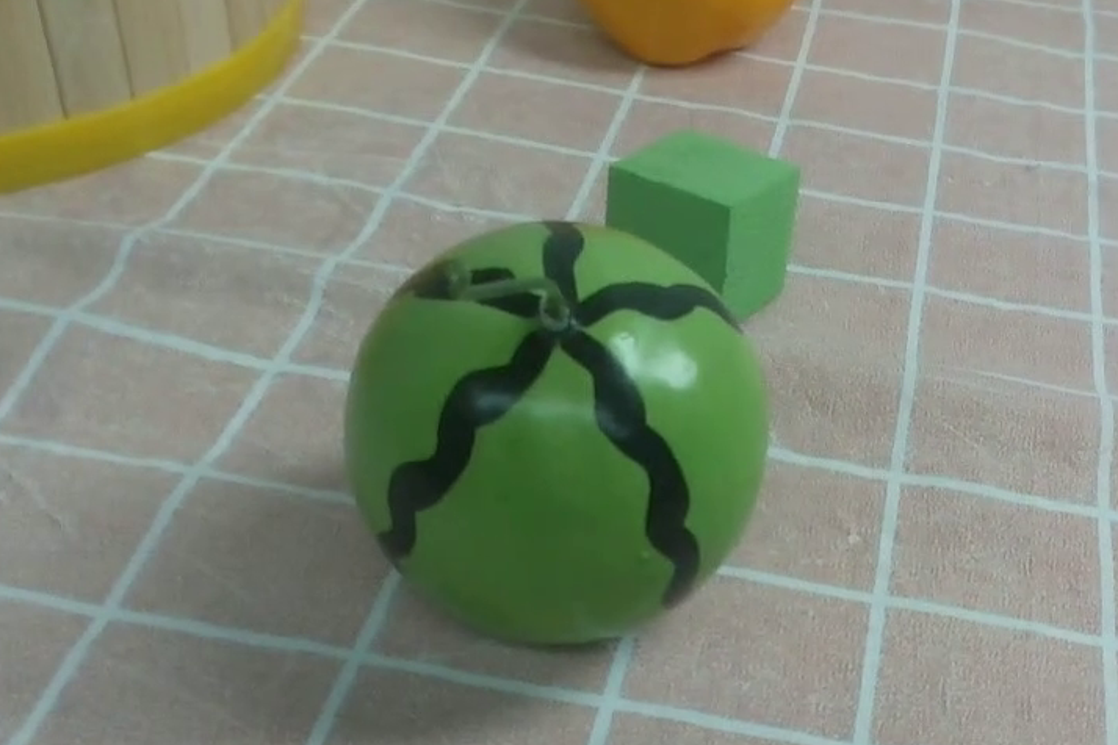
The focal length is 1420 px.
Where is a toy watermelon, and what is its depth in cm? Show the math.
Position in the image: (559, 428)
Endpoints: (439, 257), (672, 606)
Size in the image = sqrt((672 - 439)^2 + (606 - 257)^2) = 420 px
Real size ≈ 7.2 cm
Distance = focal length * real size / size in the image = 1420 * 7.2 / 420 = 24.3 cm
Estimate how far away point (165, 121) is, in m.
0.388
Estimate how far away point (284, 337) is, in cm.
33.7
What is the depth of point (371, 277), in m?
0.356
